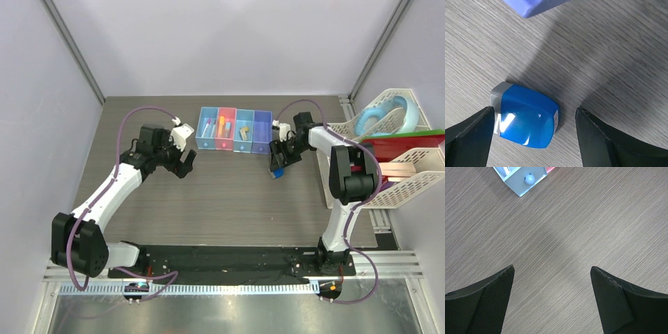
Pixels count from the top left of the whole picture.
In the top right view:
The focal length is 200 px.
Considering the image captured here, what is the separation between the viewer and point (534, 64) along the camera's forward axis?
0.486ft

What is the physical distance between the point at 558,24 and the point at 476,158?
0.095 metres

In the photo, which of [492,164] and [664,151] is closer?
[664,151]

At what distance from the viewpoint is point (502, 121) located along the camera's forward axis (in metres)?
0.151

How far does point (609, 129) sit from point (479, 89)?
12.2 centimetres

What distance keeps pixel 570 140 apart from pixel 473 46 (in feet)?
0.367

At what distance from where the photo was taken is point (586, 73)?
0.139 meters

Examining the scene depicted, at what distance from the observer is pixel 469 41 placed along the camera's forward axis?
0.157 m

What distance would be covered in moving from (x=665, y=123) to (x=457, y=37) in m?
0.168

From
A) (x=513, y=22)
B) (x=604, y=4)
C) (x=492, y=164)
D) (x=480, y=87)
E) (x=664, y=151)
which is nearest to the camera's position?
(x=664, y=151)

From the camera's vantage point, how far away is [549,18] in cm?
13.2

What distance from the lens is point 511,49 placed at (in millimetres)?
149

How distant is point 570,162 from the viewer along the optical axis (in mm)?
177

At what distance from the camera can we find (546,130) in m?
0.146

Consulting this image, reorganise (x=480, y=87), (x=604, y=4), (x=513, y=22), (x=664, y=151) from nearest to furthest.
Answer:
(x=664, y=151)
(x=604, y=4)
(x=513, y=22)
(x=480, y=87)

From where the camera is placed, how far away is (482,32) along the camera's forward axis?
0.494 ft

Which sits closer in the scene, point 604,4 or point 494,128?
point 604,4

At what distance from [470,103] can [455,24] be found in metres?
0.074

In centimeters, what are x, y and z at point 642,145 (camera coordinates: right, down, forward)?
(3.3, 2.4, 7.9)

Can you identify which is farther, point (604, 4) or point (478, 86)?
point (478, 86)

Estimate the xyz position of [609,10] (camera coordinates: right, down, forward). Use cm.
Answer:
(3.0, -4.2, 12.0)

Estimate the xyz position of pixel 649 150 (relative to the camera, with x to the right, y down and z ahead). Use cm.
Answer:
(3.2, 2.3, 7.3)
